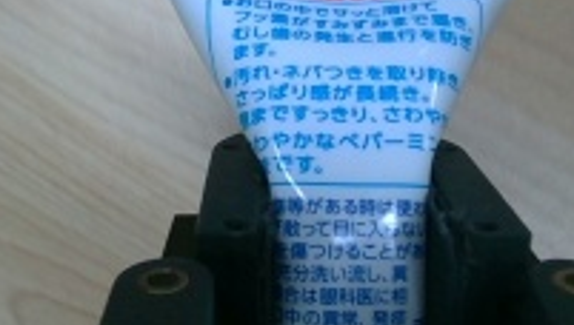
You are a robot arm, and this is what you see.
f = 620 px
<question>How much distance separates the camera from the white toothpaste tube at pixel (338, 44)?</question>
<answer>approximately 8.4 centimeters</answer>
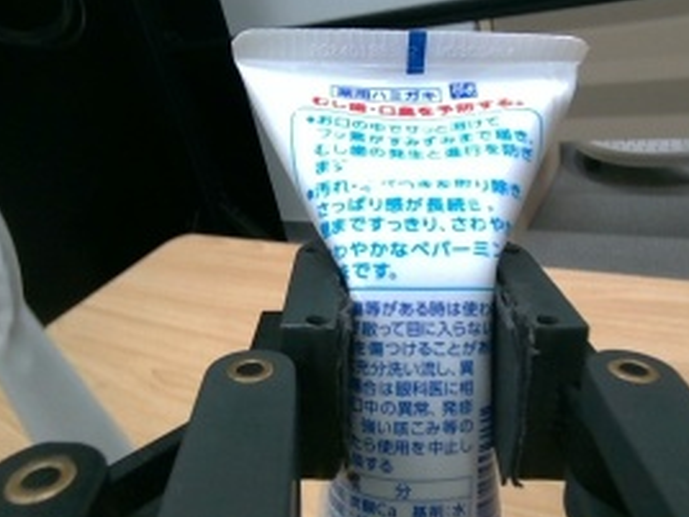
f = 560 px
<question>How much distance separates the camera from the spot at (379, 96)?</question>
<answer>approximately 8.9 centimeters</answer>
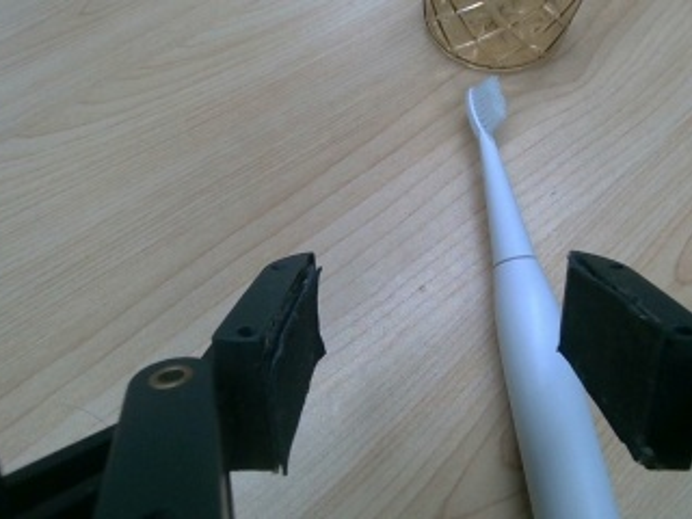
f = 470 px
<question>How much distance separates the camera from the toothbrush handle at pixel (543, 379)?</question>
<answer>approximately 14.5 centimeters</answer>
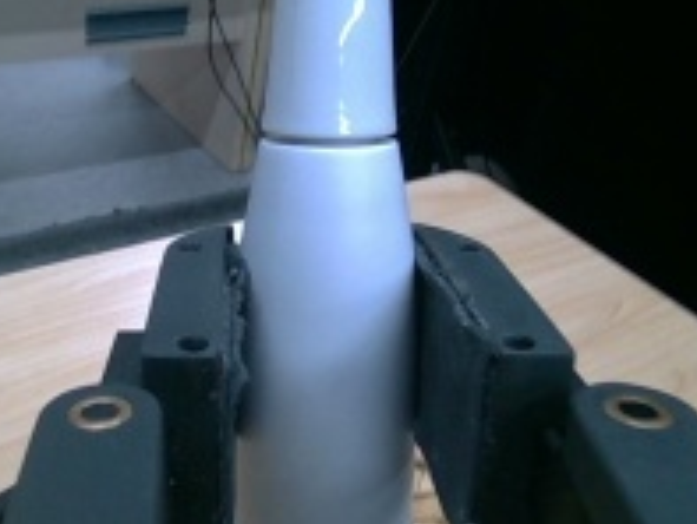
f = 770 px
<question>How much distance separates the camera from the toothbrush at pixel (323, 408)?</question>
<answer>approximately 9.5 centimeters</answer>
